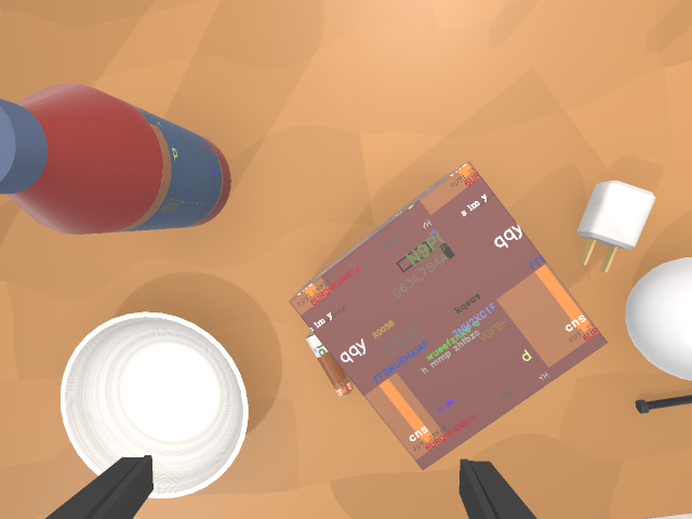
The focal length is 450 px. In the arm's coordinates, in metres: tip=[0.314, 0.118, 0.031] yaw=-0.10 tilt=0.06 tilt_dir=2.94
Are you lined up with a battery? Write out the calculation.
Battery: at (330, 367)
Spot straight below the gripper: (341, 340)
Offset right in the image ≈ -0.012 m
Offset up in the image ≈ -0.035 m
Image right, in the arm's axes = (cos(yaw), sin(yaw)) = (cos(-0.10), sin(-0.10)) = (0.995, -0.100)
Image up, in the arm's axes = (-sin(yaw), cos(yaw)) = (0.100, 0.995)
Move = offset right × image right + offset up × image up = -0.012 × (0.995, -0.100) + (-0.035) × (0.100, 0.995) = (-0.015, -0.034) m
Goal = tip + move = (0.314, 0.118) + (-0.015, -0.034) = (0.299, 0.084) m
Length of the move = √((-0.015)² + (-0.034)²) = 0.037 m
Lined up (within 0.02 m)? 0.037 ≥ 0.02, so no
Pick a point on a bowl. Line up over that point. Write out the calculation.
Bowl: at (155, 400)
Spot straight below the gripper: (341, 340)
Offset right in the image ≈ -0.130 m
Offset up in the image ≈ -0.064 m
Image right, in the arm's axes = (cos(yaw), sin(yaw)) = (cos(-0.10), sin(-0.10)) = (0.995, -0.100)
Image up, in the arm's axes = (-sin(yaw), cos(yaw)) = (0.100, 0.995)
Move = offset right × image right + offset up × image up = -0.130 × (0.995, -0.100) + (-0.064) × (0.100, 0.995) = (-0.136, -0.051) m
Goal = tip + move = (0.314, 0.118) + (-0.136, -0.051) = (0.178, 0.067) m
Length of the move = √((-0.136)² + (-0.051)²) = 0.145 m
Already lined up (within 0.02 m)? 0.145 ≥ 0.02, so no
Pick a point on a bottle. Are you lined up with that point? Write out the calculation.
Bottle: at (106, 164)
Spot straight below the gripper: (341, 340)
Offset right in the image ≈ -0.084 m
Offset up in the image ≈ 0.078 m
Image right, in the arm's axes = (cos(yaw), sin(yaw)) = (cos(-0.10), sin(-0.10)) = (0.995, -0.100)
Image up, in the arm's axes = (-sin(yaw), cos(yaw)) = (0.100, 0.995)
Move = offset right × image right + offset up × image up = -0.084 × (0.995, -0.100) + 0.078 × (0.100, 0.995) = (-0.076, 0.086) m
Goal = tip + move = (0.314, 0.118) + (-0.076, 0.086) = (0.238, 0.204) m
Length of the move = √((-0.076)² + 0.086²) = 0.115 m
Lined up (within 0.02 m)? 0.115 ≥ 0.02, so no
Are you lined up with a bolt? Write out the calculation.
Bolt: at (662, 403)
Spot straight below the gripper: (341, 340)
Offset right in the image ≈ 0.192 m
Offset up in the image ≈ -0.055 m
Image right, in the arm's axes = (cos(yaw), sin(yaw)) = (cos(-0.10), sin(-0.10)) = (0.995, -0.100)
Image up, in the arm's axes = (-sin(yaw), cos(yaw)) = (0.100, 0.995)
Move = offset right × image right + offset up × image up = 0.192 × (0.995, -0.100) + (-0.055) × (0.100, 0.995) = (0.186, -0.074) m
Goal = tip + move = (0.314, 0.118) + (0.186, -0.074) = (0.500, 0.044) m
Length of the move = √(0.186² + (-0.074)²) = 0.200 m
Lined up (within 0.02 m)? 0.200 ≥ 0.02, so no
